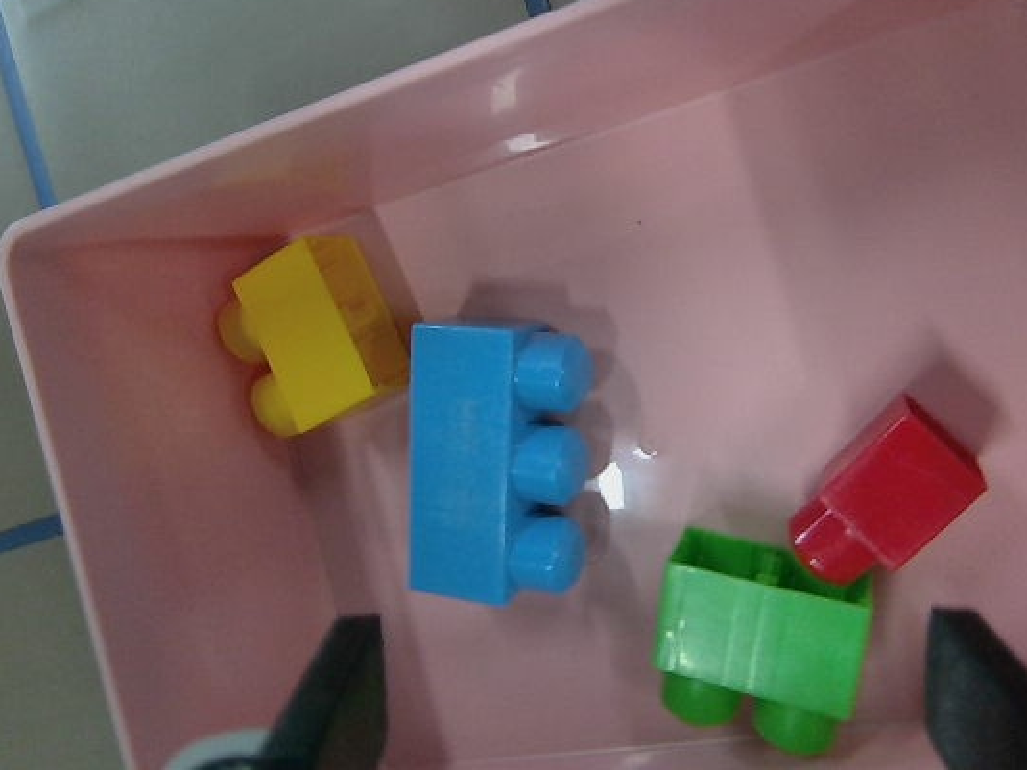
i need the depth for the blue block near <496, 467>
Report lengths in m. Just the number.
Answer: 0.299
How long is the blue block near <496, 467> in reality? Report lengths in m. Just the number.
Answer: 0.097
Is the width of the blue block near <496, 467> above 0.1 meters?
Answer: No
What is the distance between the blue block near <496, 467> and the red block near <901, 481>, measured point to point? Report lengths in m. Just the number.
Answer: 0.128
